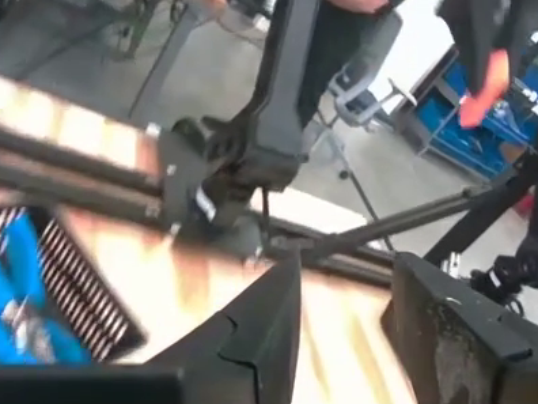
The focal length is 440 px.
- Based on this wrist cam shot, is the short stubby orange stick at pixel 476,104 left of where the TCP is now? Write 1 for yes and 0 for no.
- 0
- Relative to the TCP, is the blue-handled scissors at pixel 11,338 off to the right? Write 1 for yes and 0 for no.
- 0
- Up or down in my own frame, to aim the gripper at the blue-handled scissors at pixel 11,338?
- Down.
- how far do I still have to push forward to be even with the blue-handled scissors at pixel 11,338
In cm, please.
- 13.5 centimeters.
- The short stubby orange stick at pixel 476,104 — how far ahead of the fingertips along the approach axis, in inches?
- 7.7 inches.
